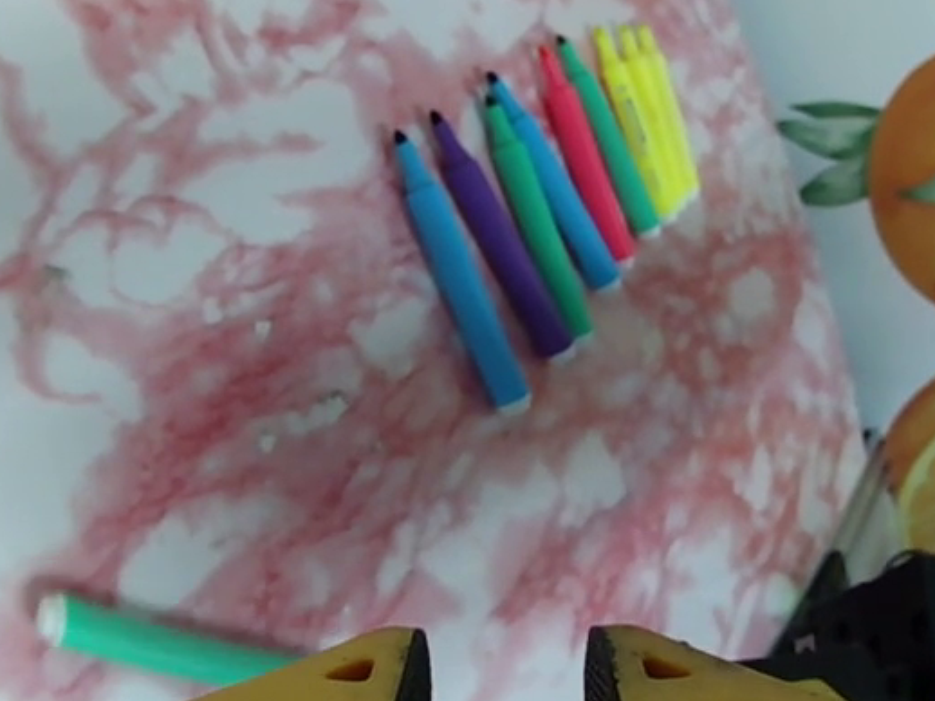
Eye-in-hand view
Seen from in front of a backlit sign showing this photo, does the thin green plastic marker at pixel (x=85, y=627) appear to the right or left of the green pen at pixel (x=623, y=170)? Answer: left
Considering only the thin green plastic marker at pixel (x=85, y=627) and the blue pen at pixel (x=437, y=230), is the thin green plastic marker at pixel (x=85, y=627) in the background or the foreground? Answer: the foreground
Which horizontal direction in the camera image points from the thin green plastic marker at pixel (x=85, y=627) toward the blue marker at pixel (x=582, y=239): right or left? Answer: right
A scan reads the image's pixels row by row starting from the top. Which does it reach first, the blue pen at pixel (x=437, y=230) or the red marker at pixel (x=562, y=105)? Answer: the red marker
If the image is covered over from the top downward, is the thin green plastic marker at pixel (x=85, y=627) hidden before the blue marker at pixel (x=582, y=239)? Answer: no
